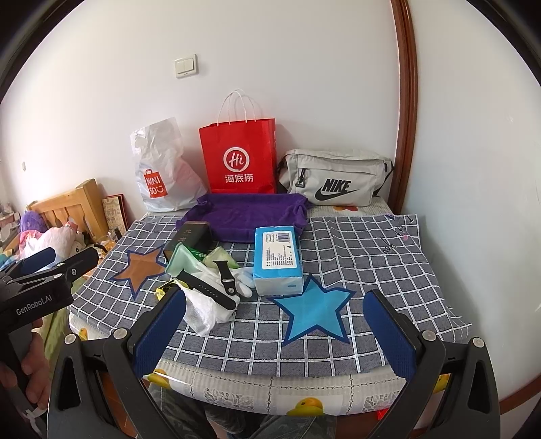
depth of the blue star at [314, 312]
Measure in centimetres. A rough figure will do. Number only. 35
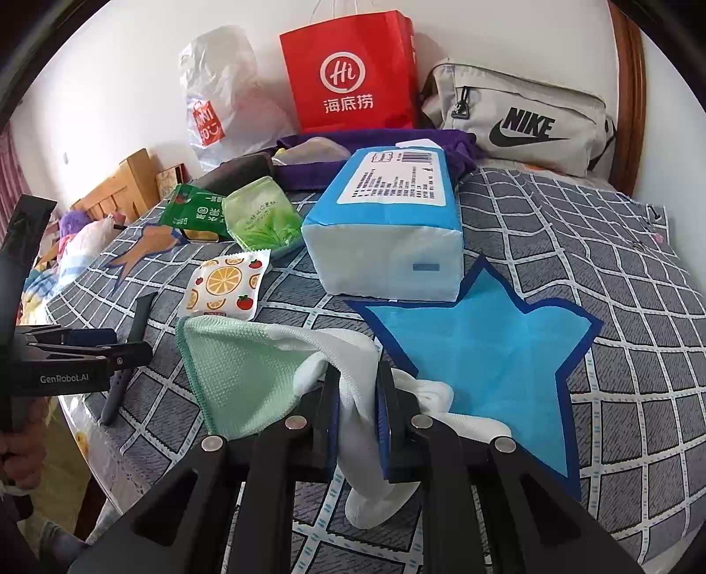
depth of the cloth at [247, 375]
Measure in centimetres. A rough figure will do. Number only. 12
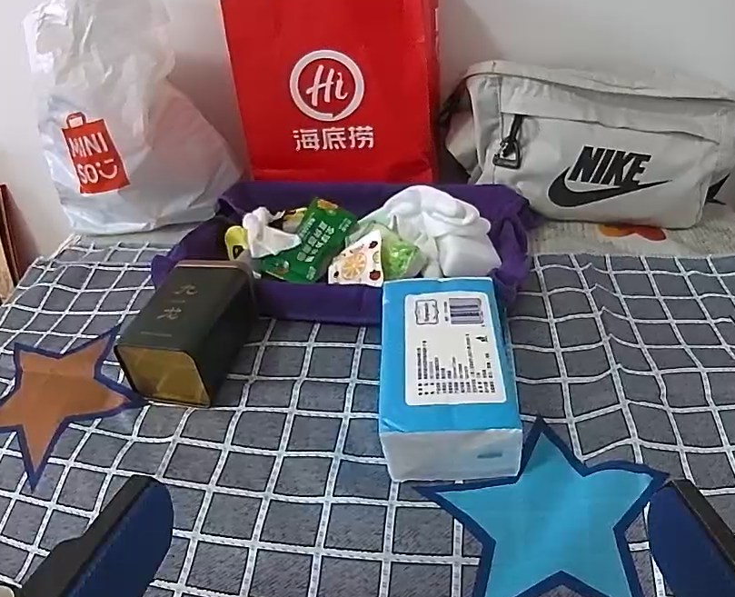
depth of the purple tray at [301, 301]
Measure in centimetres. A rough figure will do. Number only. 50
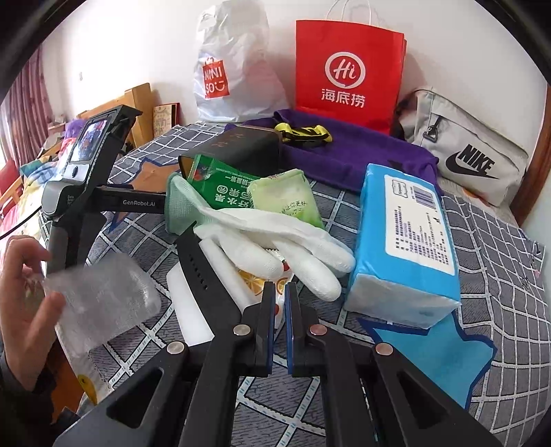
depth of the blue tissue pack at [406, 240]
Measure in centimetres. A rough figure will do. Number only. 14
